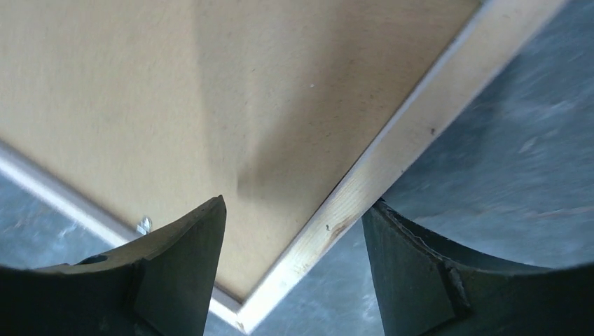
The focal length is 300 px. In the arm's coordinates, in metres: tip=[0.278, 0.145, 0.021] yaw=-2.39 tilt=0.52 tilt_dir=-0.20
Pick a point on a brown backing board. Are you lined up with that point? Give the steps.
Brown backing board: pixel (180, 101)
Going straight down, the gripper lands at: (298, 193)
Error right in the image ≈ -0.065 m
Error up in the image ≈ 0.043 m
Image right, in the arm's axes = (cos(yaw), sin(yaw)) = (cos(-2.39), sin(-2.39)) = (-0.731, -0.683)
Image up, in the arm's axes = (-sin(yaw), cos(yaw)) = (0.683, -0.731)
Move = error right * image right + error up * image up = -0.065 * (-0.731, -0.683) + 0.043 * (0.683, -0.731) = (0.077, 0.013) m
Goal = tip + move = (0.278, 0.145) + (0.077, 0.013) = (0.355, 0.158) m
Length of the move = sqrt(0.077^2 + 0.013^2) = 0.078 m
Lined up (within 0.02 m)? 0.078 >= 0.02, so no
